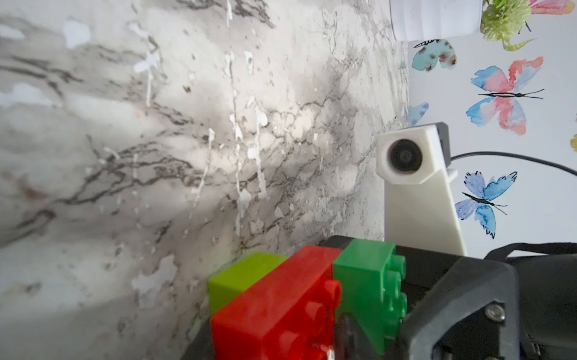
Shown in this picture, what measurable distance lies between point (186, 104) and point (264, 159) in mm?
45

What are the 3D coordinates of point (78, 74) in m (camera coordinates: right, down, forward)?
(-0.051, -0.024, 0.059)

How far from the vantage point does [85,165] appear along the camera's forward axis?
0.198 ft

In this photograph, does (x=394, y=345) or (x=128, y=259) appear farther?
(x=394, y=345)

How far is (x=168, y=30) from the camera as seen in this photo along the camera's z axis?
7.9 cm

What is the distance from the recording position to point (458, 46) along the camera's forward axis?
606 mm

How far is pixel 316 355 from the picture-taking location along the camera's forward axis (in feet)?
0.273

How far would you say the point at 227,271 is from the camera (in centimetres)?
9.8

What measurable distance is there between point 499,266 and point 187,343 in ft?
0.440

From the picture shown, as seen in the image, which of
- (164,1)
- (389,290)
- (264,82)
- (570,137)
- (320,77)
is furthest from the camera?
(570,137)

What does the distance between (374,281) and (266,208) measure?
5.4 cm

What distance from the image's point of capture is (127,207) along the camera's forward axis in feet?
0.226

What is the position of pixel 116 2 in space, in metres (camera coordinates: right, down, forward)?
(-0.046, -0.044, 0.066)

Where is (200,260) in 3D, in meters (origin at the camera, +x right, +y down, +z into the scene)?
(-0.031, 0.027, 0.090)

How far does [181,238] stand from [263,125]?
0.202 feet

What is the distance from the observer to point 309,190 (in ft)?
0.530

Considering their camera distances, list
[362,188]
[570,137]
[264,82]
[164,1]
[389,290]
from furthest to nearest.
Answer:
[570,137]
[362,188]
[264,82]
[389,290]
[164,1]

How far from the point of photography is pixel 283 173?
13.6cm

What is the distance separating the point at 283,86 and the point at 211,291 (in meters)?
0.098

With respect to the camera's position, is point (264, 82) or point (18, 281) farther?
point (264, 82)

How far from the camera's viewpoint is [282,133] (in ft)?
0.442

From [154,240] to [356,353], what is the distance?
6.5 centimetres

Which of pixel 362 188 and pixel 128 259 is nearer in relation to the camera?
pixel 128 259
